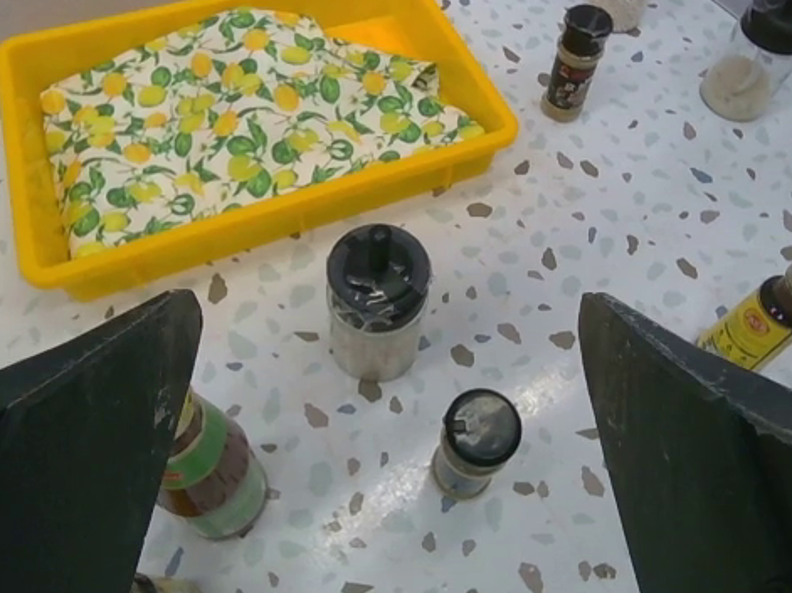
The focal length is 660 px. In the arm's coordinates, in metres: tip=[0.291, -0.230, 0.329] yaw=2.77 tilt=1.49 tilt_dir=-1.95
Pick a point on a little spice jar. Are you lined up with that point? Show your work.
Little spice jar: at (475, 440)
Where the gripper would land, going straight down: (379, 549)
Error right in the picture ≈ 0.048 m
Error up in the picture ≈ 0.034 m
Picture right, in the arm's axes = (cos(yaw), sin(yaw)) = (cos(2.77), sin(2.77)) = (-0.932, 0.363)
Picture up, in the arm's axes = (-sin(yaw), cos(yaw)) = (-0.363, -0.932)
Move = error right × picture right + error up × picture up = 0.048 × (-0.932, 0.363) + 0.034 × (-0.363, -0.932) = (-0.057, -0.014) m
New position = tip + move = (0.291, -0.230) + (-0.057, -0.014) = (0.234, -0.244) m
Distance to move = √((-0.057)² + (-0.014)²) = 0.059 m
Lined up (within 0.02 m)? 0.059 ≥ 0.02, so no
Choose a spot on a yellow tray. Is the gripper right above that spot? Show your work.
Yellow tray: at (266, 242)
Where the gripper would land, going straight down: (379, 549)
Error right in the picture ≈ -0.096 m
Error up in the picture ≈ 0.215 m
Picture right, in the arm's axes = (cos(yaw), sin(yaw)) = (cos(2.77), sin(2.77)) = (-0.932, 0.363)
Picture up, in the arm's axes = (-sin(yaw), cos(yaw)) = (-0.363, -0.932)
Move = error right × picture right + error up × picture up = -0.096 × (-0.932, 0.363) + 0.215 × (-0.363, -0.932) = (0.011, -0.235) m
New position = tip + move = (0.291, -0.230) + (0.011, -0.235) = (0.302, -0.465) m
Distance to move = √(0.011² + (-0.235)²) = 0.235 m
Lined up (within 0.02 m)? 0.235 ≥ 0.02, so no
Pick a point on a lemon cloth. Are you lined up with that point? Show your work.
Lemon cloth: at (231, 111)
Where the gripper would land, going straight down: (379, 549)
Error right in the picture ≈ -0.129 m
Error up in the picture ≈ 0.307 m
Picture right, in the arm's axes = (cos(yaw), sin(yaw)) = (cos(2.77), sin(2.77)) = (-0.932, 0.363)
Picture up, in the arm's axes = (-sin(yaw), cos(yaw)) = (-0.363, -0.932)
Move = error right × picture right + error up × picture up = -0.129 × (-0.932, 0.363) + 0.307 × (-0.363, -0.932) = (0.009, -0.333) m
New position = tip + move = (0.291, -0.230) + (0.009, -0.333) = (0.300, -0.563) m
Distance to move = √(0.009² + (-0.333)²) = 0.333 m
Lined up (within 0.02 m)? 0.333 ≥ 0.02, so no
